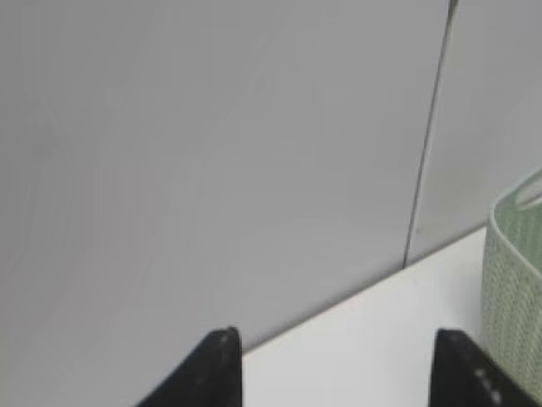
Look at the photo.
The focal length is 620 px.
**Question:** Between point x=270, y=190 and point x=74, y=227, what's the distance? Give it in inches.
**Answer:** 3.7 inches.

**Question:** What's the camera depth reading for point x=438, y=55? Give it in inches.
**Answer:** 13.0 inches.

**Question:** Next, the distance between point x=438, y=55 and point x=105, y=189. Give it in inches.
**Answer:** 7.4 inches.

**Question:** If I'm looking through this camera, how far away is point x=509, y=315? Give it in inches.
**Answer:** 12.2 inches.

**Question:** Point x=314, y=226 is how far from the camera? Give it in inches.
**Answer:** 13.5 inches.

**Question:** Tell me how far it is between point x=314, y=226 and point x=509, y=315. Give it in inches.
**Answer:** 4.4 inches.

